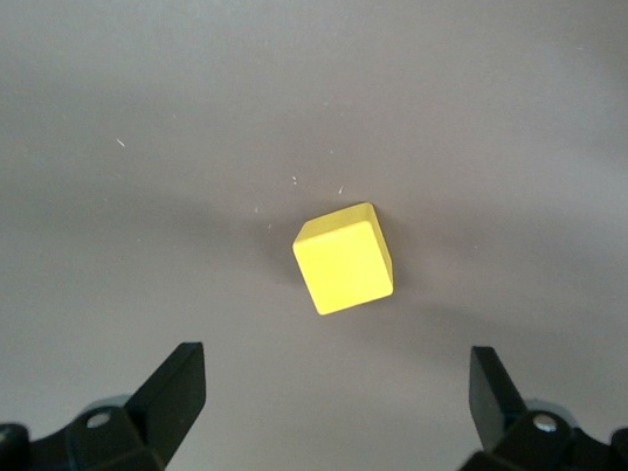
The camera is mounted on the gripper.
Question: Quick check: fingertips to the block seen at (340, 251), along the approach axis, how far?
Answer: 11 centimeters or so.

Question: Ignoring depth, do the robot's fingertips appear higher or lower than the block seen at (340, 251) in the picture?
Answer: The robot's fingertips are lower in the picture.

